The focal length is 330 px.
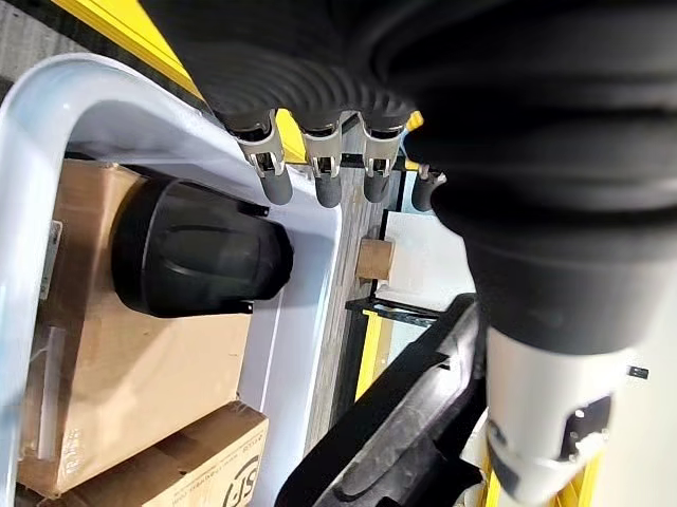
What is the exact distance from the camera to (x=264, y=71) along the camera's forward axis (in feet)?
0.24

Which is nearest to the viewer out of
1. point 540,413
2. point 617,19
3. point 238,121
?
point 617,19

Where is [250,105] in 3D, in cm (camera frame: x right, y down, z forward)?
(-2.5, -4.4, 8.8)

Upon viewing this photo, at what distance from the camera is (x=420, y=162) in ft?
0.24

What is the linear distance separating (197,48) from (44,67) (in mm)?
124

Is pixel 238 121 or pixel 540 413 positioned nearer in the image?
pixel 540 413

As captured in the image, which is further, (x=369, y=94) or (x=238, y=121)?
(x=238, y=121)

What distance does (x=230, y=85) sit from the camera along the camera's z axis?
80mm

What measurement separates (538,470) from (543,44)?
8.6 centimetres

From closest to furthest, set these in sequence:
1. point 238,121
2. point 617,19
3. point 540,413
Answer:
1. point 617,19
2. point 540,413
3. point 238,121

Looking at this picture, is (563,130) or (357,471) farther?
(357,471)

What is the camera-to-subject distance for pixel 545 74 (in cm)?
4.4

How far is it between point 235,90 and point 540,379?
0.10 meters

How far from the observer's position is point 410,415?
0.14 meters

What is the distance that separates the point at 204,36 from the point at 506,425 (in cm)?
10.6

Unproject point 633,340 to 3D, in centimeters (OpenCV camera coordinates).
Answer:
(5.1, 1.2, 5.9)

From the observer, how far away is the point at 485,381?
157 millimetres

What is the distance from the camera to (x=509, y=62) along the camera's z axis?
46 millimetres

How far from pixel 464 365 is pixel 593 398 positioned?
0.08 meters

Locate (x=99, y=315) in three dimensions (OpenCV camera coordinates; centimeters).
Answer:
(-16.3, 2.8, 22.1)

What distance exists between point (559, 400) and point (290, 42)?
8.9 centimetres

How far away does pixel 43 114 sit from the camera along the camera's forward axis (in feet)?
0.44

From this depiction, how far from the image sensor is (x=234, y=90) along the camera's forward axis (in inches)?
3.23
